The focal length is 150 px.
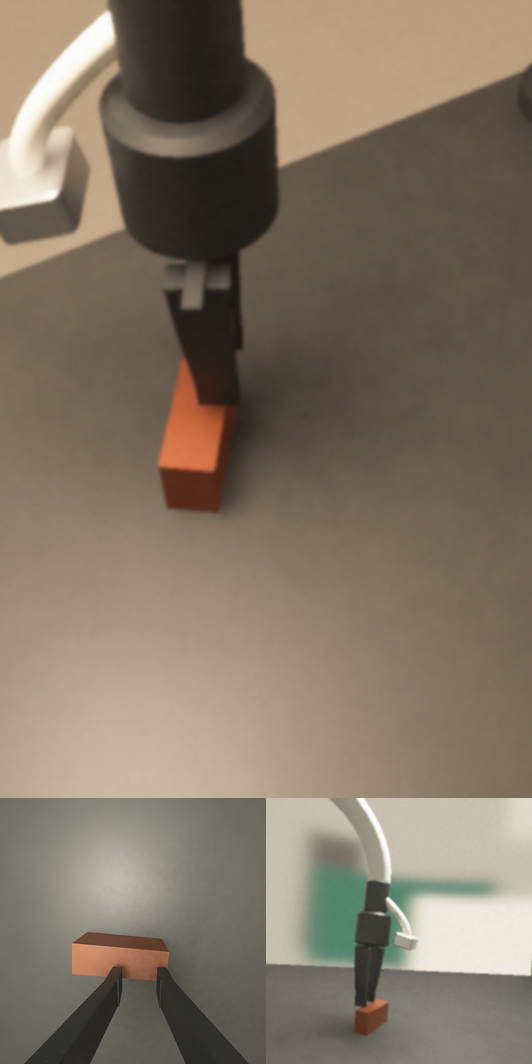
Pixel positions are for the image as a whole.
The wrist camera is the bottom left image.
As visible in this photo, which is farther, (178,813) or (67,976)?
(67,976)

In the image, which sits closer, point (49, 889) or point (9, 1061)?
point (49, 889)

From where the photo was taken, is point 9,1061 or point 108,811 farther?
point 9,1061

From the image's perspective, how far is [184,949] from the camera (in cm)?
17.1

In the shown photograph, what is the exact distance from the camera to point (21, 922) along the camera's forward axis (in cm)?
16.9

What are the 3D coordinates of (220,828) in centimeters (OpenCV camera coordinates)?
(8.6, -9.9, 14.3)

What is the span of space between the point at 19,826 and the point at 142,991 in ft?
0.704

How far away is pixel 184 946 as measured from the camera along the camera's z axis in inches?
6.70

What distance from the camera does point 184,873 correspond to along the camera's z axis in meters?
0.153

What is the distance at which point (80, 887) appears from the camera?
15.9 cm

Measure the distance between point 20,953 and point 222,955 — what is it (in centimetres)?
23.4

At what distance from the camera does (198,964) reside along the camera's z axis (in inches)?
6.88

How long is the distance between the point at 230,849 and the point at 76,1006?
9.74 inches

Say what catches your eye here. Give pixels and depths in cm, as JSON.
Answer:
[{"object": "block", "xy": [119, 953], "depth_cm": 13.0}]

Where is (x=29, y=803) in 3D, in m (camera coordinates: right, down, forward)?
(-0.094, -0.117, 0.143)

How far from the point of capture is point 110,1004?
0.313ft

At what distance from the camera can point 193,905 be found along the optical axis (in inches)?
6.29

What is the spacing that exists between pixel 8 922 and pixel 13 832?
0.294 ft
